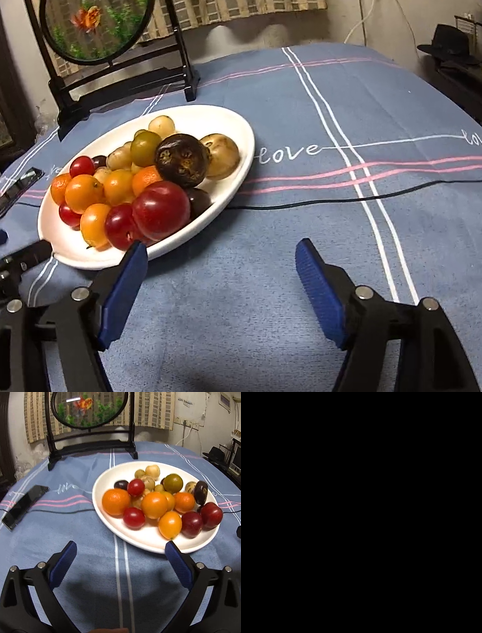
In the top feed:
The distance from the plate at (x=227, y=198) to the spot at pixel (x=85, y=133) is 41.6 cm.
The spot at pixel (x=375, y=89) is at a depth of 31.2 cm.
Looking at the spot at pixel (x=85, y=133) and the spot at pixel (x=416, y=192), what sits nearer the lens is the spot at pixel (x=416, y=192).
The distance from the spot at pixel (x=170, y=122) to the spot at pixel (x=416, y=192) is 28.1 cm.
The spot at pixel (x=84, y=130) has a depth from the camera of 44.9 cm.
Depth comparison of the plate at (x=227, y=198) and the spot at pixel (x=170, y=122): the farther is the spot at pixel (x=170, y=122).
